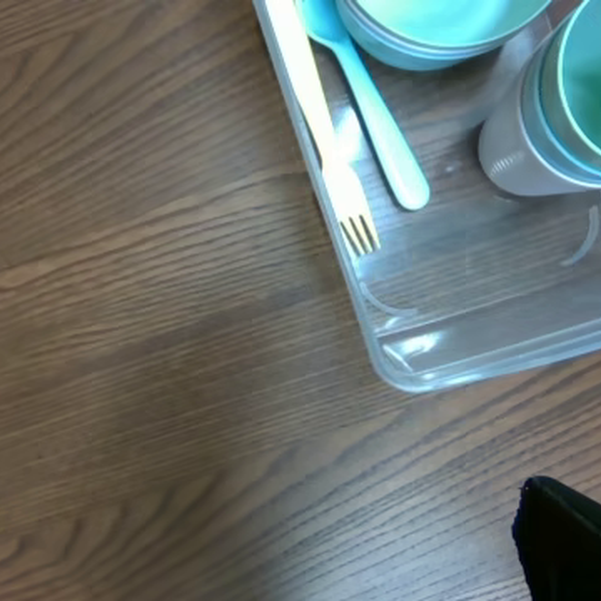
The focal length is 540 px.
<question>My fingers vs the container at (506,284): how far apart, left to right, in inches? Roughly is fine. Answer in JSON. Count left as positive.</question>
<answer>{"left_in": -6}</answer>
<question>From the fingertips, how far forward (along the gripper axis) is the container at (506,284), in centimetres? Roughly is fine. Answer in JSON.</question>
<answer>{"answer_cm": 22}</answer>
